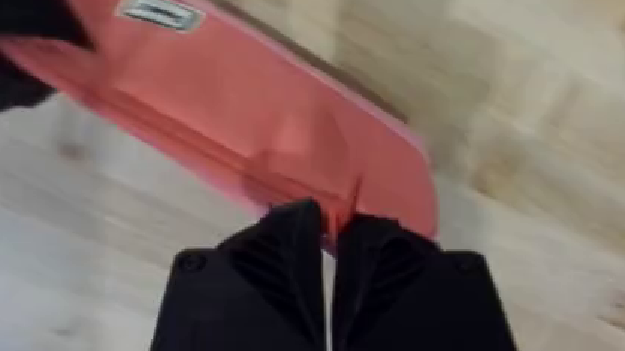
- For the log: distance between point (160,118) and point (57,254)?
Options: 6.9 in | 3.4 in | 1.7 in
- 6.9 in
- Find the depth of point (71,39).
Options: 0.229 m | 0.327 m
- 0.229 m
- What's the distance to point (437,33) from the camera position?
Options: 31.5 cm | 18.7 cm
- 31.5 cm
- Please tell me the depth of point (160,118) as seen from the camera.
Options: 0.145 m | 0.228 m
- 0.228 m
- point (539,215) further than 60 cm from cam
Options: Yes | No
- No
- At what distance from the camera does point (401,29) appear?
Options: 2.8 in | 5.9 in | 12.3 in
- 12.3 in
